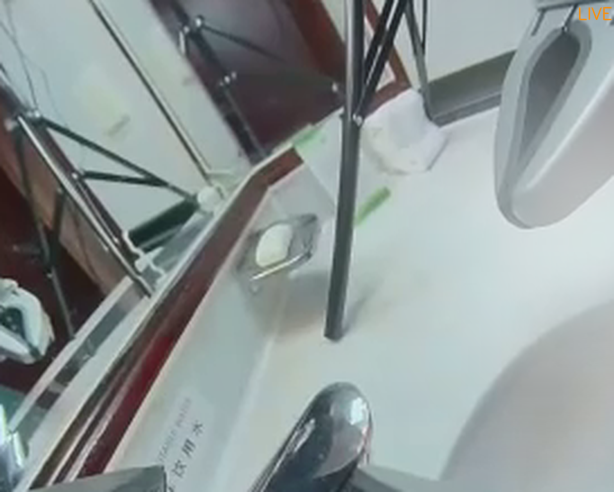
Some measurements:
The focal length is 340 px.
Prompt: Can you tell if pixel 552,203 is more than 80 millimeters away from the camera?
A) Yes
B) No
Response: A)

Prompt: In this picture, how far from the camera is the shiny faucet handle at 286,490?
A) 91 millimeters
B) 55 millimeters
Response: A)

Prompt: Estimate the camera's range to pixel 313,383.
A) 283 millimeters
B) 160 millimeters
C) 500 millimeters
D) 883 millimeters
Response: A)

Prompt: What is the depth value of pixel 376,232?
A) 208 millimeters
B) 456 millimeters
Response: B)

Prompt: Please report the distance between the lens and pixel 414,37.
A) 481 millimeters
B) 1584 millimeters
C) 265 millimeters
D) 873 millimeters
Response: A)

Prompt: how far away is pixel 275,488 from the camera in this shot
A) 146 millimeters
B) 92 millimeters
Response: B)

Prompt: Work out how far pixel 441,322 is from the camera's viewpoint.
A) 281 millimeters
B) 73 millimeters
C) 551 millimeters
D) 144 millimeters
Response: A)

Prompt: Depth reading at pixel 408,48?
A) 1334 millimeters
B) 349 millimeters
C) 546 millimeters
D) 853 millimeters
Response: C)

